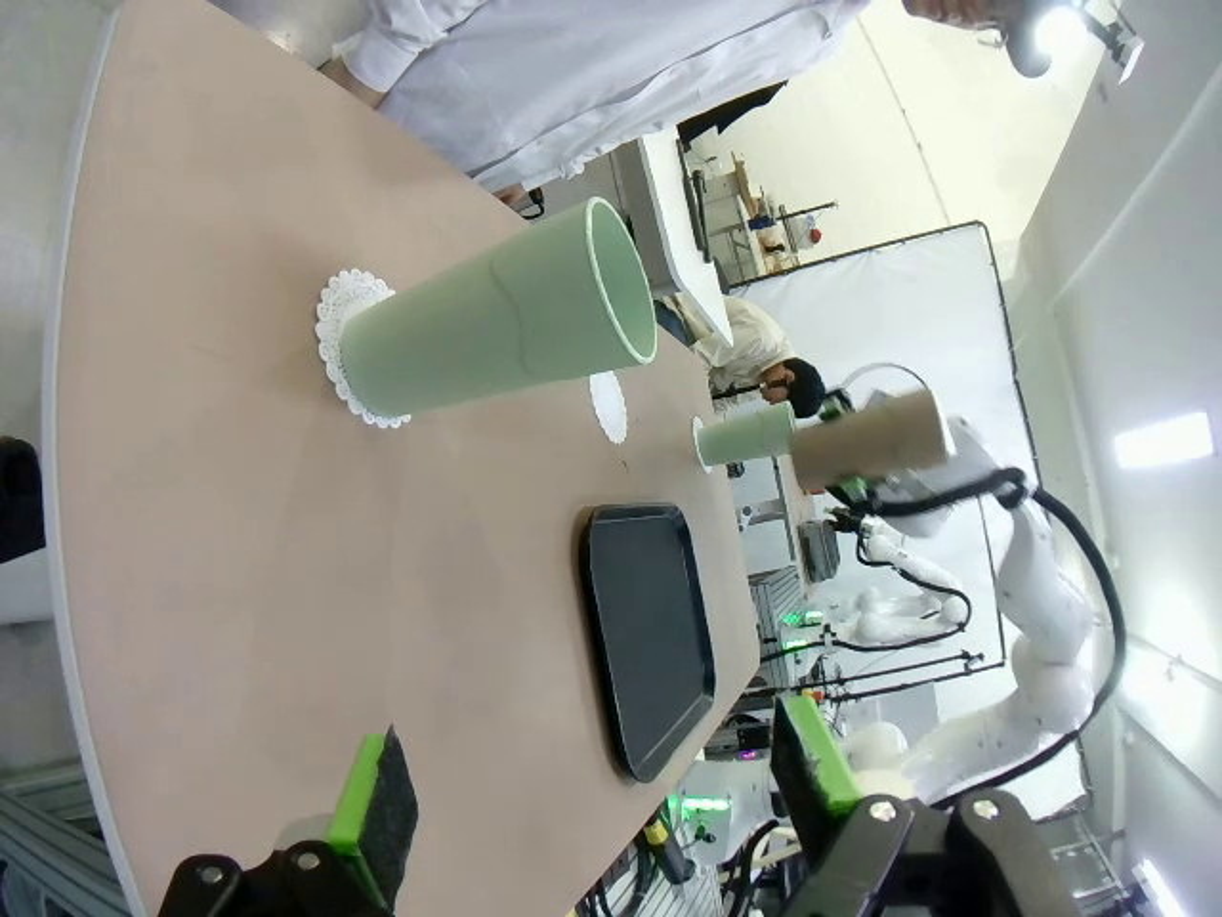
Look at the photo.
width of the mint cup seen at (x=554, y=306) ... 0.070 metres.
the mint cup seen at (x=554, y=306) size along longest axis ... 0.172 metres.
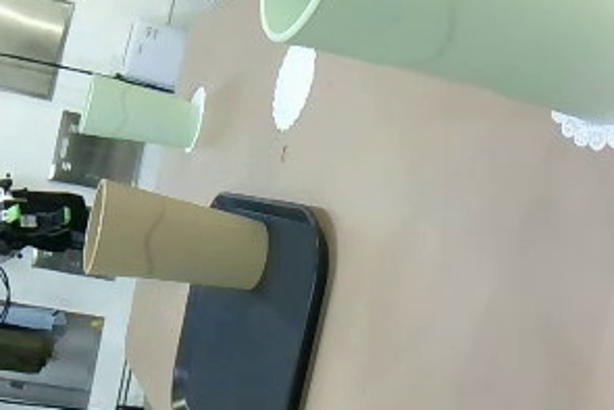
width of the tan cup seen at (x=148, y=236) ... 0.070 metres.
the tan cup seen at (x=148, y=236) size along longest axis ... 0.162 metres.
